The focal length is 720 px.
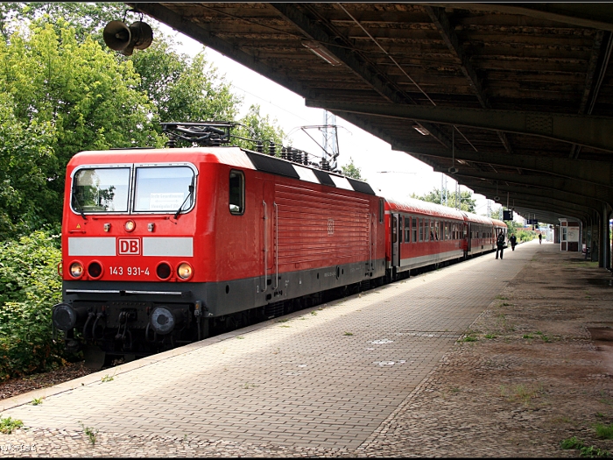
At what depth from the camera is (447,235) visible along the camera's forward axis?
3604cm

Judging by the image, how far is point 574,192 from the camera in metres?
28.3

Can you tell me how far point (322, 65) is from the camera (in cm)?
1480

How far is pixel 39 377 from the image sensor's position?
1124cm

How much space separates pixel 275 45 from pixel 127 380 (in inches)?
294

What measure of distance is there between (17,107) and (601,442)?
80.4 feet

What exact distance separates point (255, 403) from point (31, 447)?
2.18m

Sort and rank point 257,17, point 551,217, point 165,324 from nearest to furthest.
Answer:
1. point 165,324
2. point 257,17
3. point 551,217

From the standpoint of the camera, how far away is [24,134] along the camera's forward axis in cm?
1955

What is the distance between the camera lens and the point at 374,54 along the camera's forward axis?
13.7m

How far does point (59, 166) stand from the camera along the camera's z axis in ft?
83.5

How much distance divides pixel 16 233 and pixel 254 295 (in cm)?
928

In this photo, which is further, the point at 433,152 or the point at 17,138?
the point at 433,152

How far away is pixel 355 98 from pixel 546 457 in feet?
45.0

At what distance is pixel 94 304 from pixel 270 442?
18.5 feet

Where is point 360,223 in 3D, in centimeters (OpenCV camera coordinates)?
(144, -16, 1929)

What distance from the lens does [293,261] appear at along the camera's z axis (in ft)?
45.5

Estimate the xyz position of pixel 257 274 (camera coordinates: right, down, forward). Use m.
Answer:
(-0.82, 0.75, 12.12)

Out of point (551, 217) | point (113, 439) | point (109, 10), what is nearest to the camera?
point (113, 439)

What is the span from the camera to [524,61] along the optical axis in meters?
13.0

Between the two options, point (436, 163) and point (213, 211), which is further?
point (436, 163)

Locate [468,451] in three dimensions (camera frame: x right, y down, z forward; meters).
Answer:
(1.20, 1.64, 5.33)
